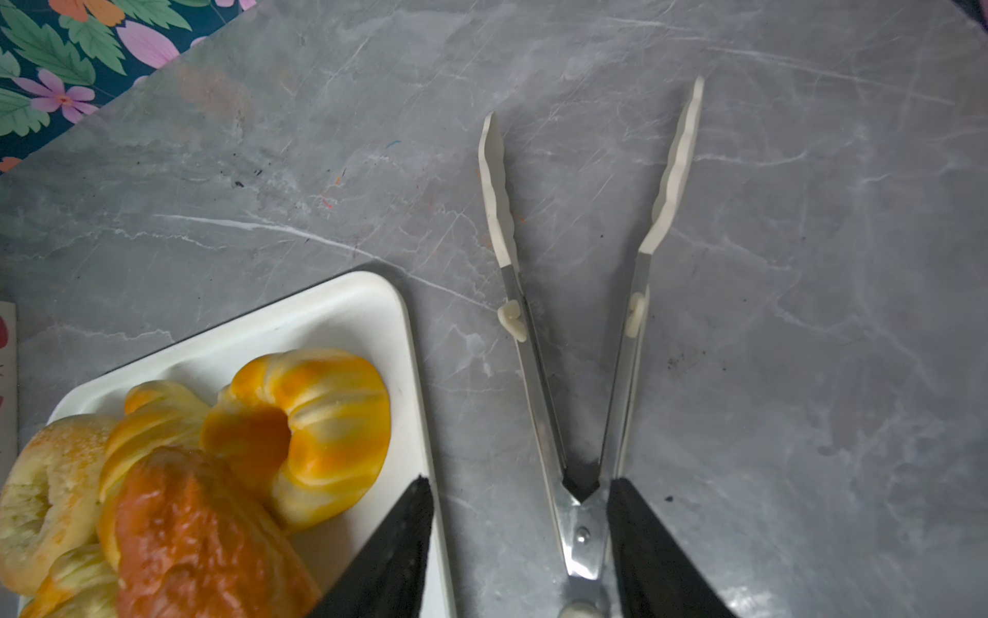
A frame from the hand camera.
the white tray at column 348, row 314 along-axis offset from the gripper tips (metres)	0.137
sideways offset of the white tray from fingertips (metres; use signs: + is right)	-0.108
